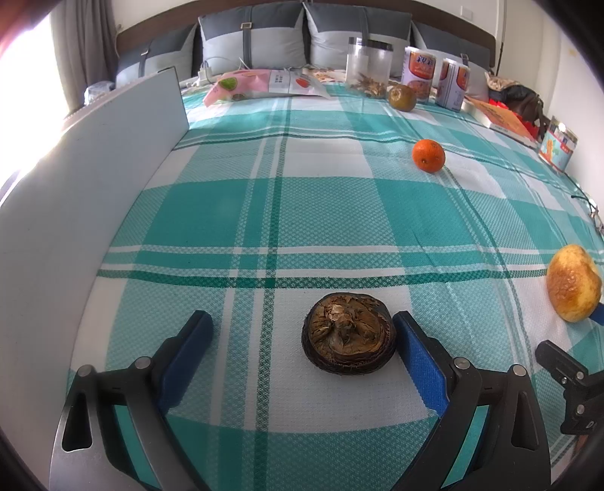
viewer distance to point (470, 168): 8.2 inches
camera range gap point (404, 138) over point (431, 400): 6.9 inches
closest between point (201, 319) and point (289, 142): point (201, 319)
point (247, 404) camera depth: 3.5 inches
